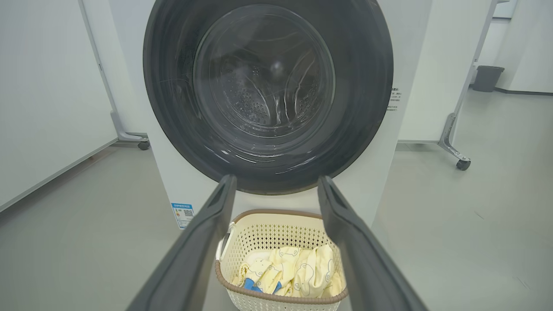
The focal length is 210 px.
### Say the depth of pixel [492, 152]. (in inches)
Estimated at 44.8 inches.

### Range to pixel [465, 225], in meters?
Around 0.699 meters.

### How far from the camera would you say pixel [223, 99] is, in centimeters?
Its depth is about 49.1 centimeters.

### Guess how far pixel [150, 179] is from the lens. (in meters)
0.970 meters.

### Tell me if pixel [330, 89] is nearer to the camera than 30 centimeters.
No.

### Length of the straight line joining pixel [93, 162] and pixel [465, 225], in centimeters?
Close to 169.9 centimeters.

